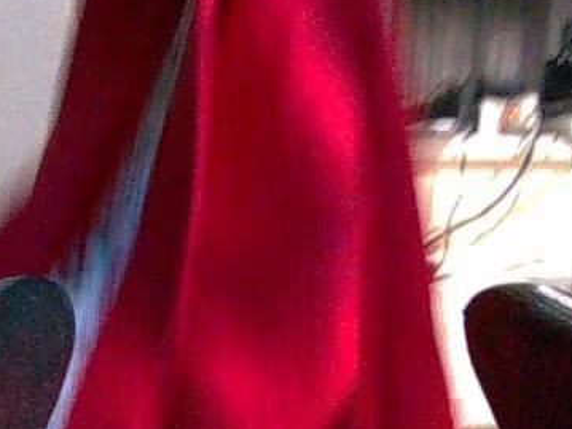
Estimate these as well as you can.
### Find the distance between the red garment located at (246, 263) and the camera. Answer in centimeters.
10.6 cm, roughly.

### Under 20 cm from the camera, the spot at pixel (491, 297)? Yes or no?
yes

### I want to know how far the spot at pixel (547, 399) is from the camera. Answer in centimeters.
That's 8.7 cm.

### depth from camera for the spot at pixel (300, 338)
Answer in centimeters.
The depth is 10.3 cm.

